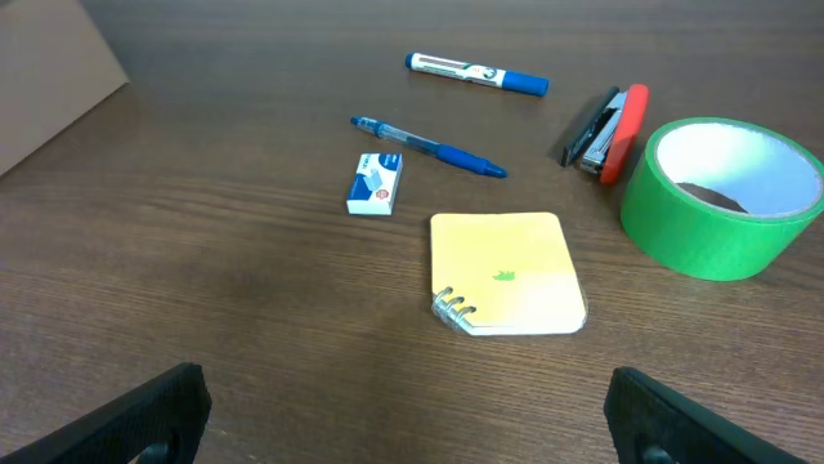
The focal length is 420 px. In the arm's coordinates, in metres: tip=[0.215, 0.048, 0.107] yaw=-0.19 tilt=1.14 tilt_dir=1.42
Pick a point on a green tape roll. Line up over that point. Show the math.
Green tape roll: at (737, 231)
Where the gripper would land: below the image
Gap right in the image ≈ 0.160 m
Gap up in the image ≈ 0.103 m
Image right, in the arm's axes = (cos(yaw), sin(yaw)) = (cos(-0.19), sin(-0.19)) = (0.982, -0.189)
Image up, in the arm's axes = (-sin(yaw), cos(yaw)) = (0.189, 0.982)
Move = gap right × image right + gap up × image up = 0.160 × (0.982, -0.189) + 0.103 × (0.189, 0.982) = (0.177, 0.071) m
Target = tip + move = (0.215, 0.048) + (0.177, 0.071) = (0.392, 0.119) m
Length of the move = √(0.177² + 0.071²) = 0.191 m
Lined up before moving (within 0.02 m)? 0.191 ≥ 0.02, so no
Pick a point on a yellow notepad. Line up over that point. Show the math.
Yellow notepad: at (502, 262)
Where the gripper would land: below the image
Gap right in the image ≈ 0.046 m
Gap up in the image ≈ 0.111 m
Image right, in the arm's axes = (cos(yaw), sin(yaw)) = (cos(-0.19), sin(-0.19)) = (0.982, -0.189)
Image up, in the arm's axes = (-sin(yaw), cos(yaw)) = (0.189, 0.982)
Move = gap right × image right + gap up × image up = 0.046 × (0.982, -0.189) + 0.111 × (0.189, 0.982) = (0.066, 0.100) m
Target = tip + move = (0.215, 0.048) + (0.066, 0.100) = (0.281, 0.148) m
Length of the move = √(0.066² + 0.100²) = 0.120 m
Lined up before moving (within 0.02 m)? 0.120 ≥ 0.02, so no
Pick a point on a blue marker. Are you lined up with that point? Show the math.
Blue marker: at (482, 75)
Where the gripper would land: below the image
Gap right in the image ≈ 0.056 m
Gap up in the image ≈ 0.323 m
Image right, in the arm's axes = (cos(yaw), sin(yaw)) = (cos(-0.19), sin(-0.19)) = (0.982, -0.189)
Image up, in the arm's axes = (-sin(yaw), cos(yaw)) = (0.189, 0.982)
Move = gap right × image right + gap up × image up = 0.056 × (0.982, -0.189) + 0.323 × (0.189, 0.982) = (0.116, 0.307) m
Target = tip + move = (0.215, 0.048) + (0.116, 0.307) = (0.331, 0.355) m
Length of the move = √(0.116² + 0.307²) = 0.328 m
Lined up (within 0.02 m)? 0.328 ≥ 0.02, so no
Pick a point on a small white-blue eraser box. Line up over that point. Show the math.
Small white-blue eraser box: at (370, 200)
Where the gripper would land: below the image
Gap right in the image ≈ -0.036 m
Gap up in the image ≈ 0.165 m
Image right, in the arm's axes = (cos(yaw), sin(yaw)) = (cos(-0.19), sin(-0.19)) = (0.982, -0.189)
Image up, in the arm's axes = (-sin(yaw), cos(yaw)) = (0.189, 0.982)
Move = gap right × image right + gap up × image up = -0.036 × (0.982, -0.189) + 0.165 × (0.189, 0.982) = (-0.004, 0.169) m
Target = tip + move = (0.215, 0.048) + (-0.004, 0.169) = (0.211, 0.217) m
Length of the move = √((-0.004)² + 0.169²) = 0.169 m
Lined up before moving (within 0.02 m)? 0.169 ≥ 0.02, so no
